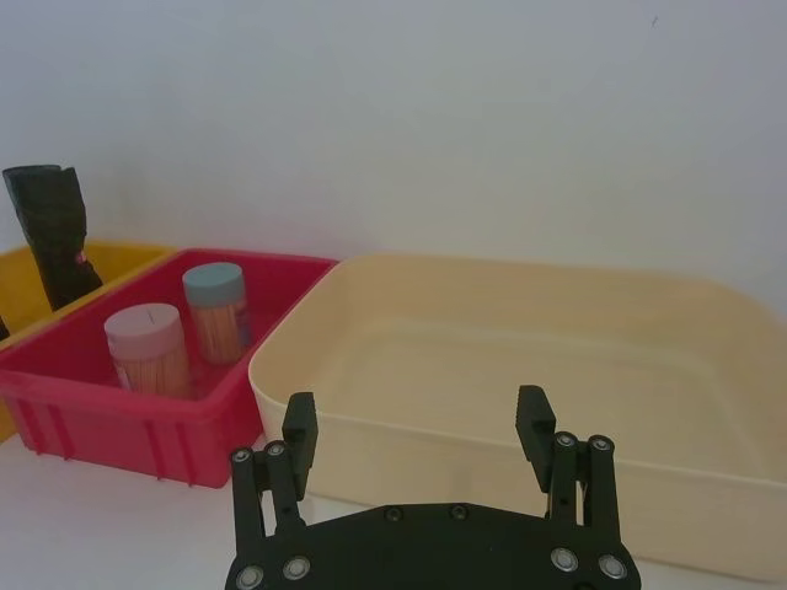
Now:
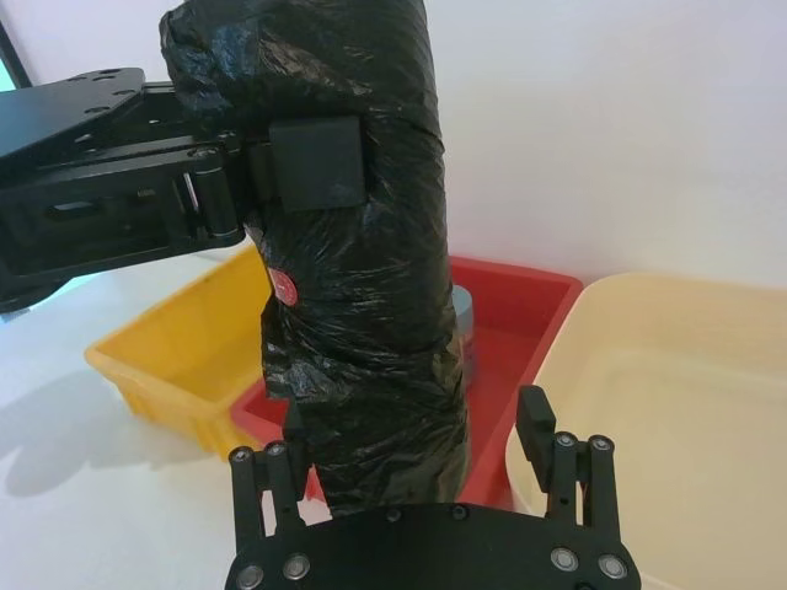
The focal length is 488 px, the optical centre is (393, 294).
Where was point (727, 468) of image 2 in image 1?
[444, 389]
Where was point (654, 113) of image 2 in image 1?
[378, 124]
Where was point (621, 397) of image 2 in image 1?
[374, 353]
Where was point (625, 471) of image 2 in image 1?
[369, 400]
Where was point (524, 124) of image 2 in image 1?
[285, 131]
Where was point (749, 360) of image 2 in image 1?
[466, 318]
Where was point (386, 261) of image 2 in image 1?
moved
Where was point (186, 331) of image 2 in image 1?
out of view
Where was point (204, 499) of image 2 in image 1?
out of view
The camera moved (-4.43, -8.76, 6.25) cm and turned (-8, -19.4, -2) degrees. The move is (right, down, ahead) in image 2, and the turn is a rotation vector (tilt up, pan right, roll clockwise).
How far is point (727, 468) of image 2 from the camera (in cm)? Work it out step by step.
In image 1: (444, 389)
Lens distortion: small
Corrected for the turn = (444, 389) rotated by (8, 19.4, 2) degrees = (619, 330)
Disparity in y = 330 - 468 = -138 px
Pixels from centre = 330 - 294 = 36 px
Depth = (focal length * move down - pixels from centre * move ahead) / disparity = (488 * (-8.76) - 36 * 6.25) / (-138) = (-4274.88 - 225) / (-138) = -4499.88 / (-138) = 32.6 cm
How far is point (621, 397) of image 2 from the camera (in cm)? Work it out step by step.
In image 1: (374, 353)
Lens distortion: small
Corrected for the turn = (374, 353) rotated by (8, 19.4, 2) degrees = (543, 287)
Disparity in y = 287 - 397 = -110 px
Pixels from centre = 287 - 294 = -7 px
Depth = (focal length * move down - pixels from centre * move ahead) / disparity = (488 * (-8.76) - (-7) * 6.25) / (-110) = (-4274.88 - (-43.75)) / (-110) = -4231.13 / (-110) = 38.5 cm
